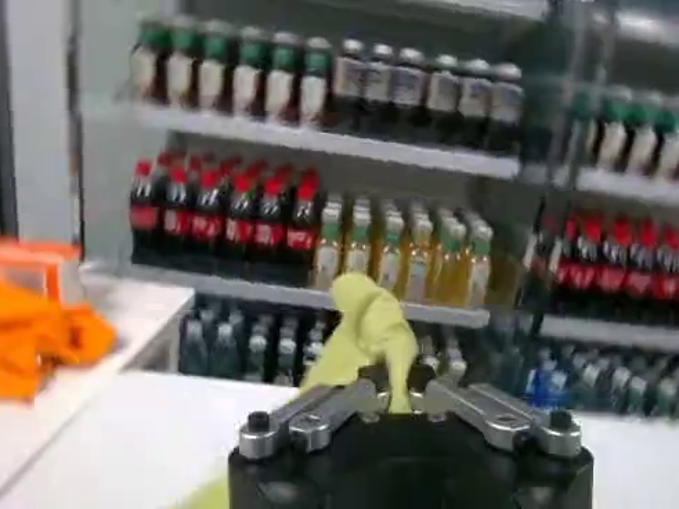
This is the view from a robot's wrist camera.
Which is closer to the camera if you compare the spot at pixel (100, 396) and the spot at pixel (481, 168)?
the spot at pixel (100, 396)
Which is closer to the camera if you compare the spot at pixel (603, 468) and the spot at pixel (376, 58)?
the spot at pixel (603, 468)
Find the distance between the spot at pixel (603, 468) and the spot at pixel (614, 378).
approx. 76.3 cm
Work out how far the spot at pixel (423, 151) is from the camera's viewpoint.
approx. 99.6 cm
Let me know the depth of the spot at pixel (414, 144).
approx. 102.9 cm
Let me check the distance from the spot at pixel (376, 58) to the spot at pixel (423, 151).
approx. 23.1 cm
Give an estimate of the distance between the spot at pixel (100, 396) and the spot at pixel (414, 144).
approx. 78.4 cm
